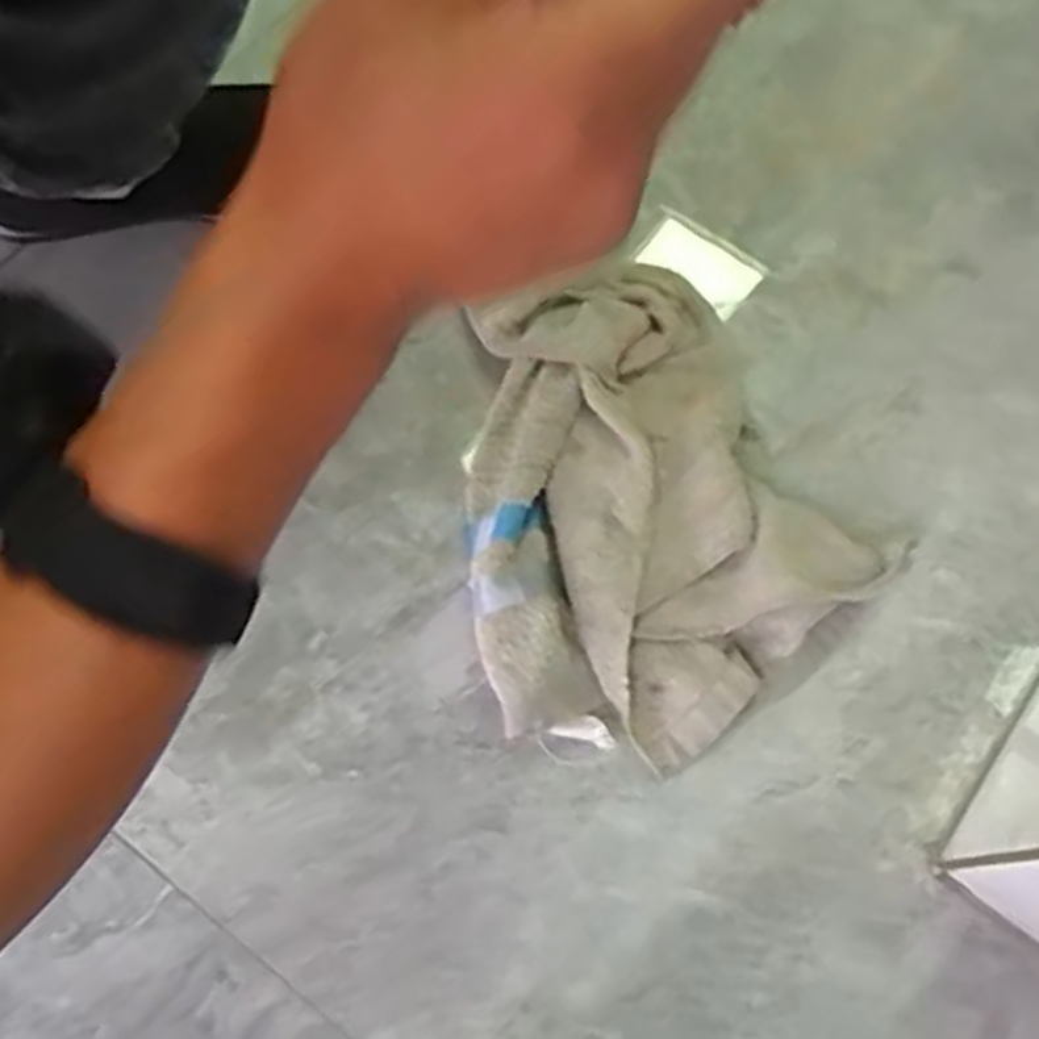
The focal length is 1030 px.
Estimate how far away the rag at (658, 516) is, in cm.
55.8
